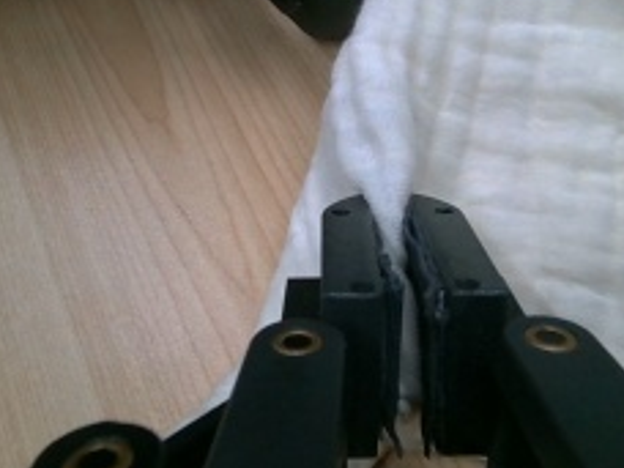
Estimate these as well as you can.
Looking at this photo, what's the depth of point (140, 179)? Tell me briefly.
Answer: From the lens, point (140, 179) is about 14.8 cm away.
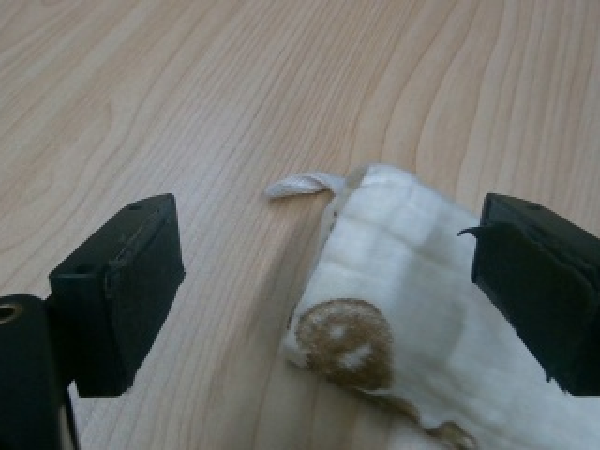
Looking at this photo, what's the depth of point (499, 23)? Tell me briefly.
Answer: From the lens, point (499, 23) is about 19.7 cm away.
